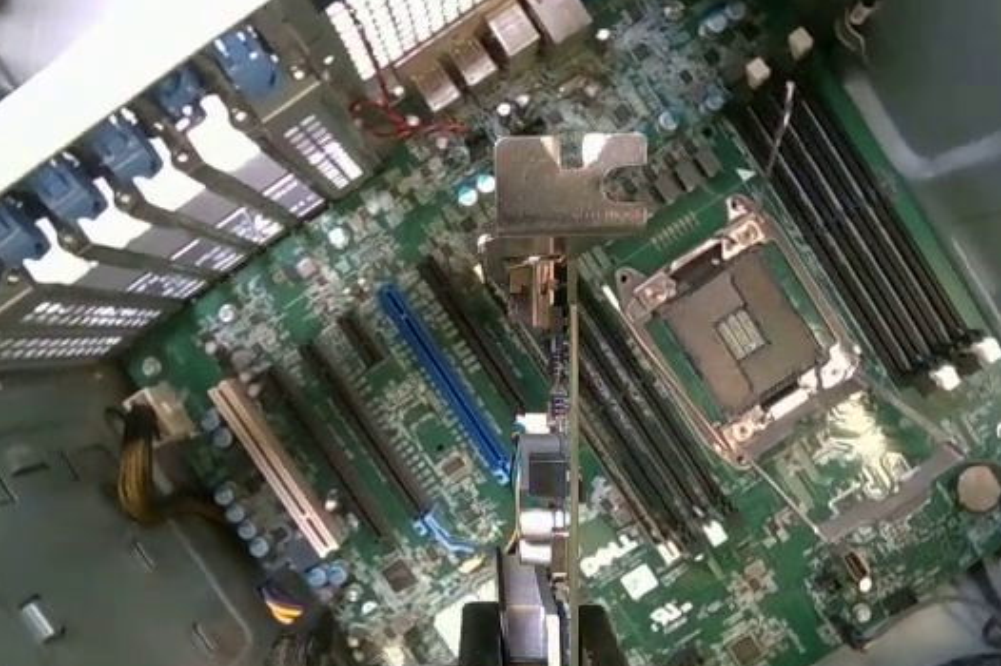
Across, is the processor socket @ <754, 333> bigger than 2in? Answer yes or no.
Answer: yes
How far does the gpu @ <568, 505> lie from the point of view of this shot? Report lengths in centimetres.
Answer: 14.3cm
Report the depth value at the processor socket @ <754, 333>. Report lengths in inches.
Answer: 12.5in
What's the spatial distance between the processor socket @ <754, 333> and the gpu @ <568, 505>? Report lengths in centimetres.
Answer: 20.7cm
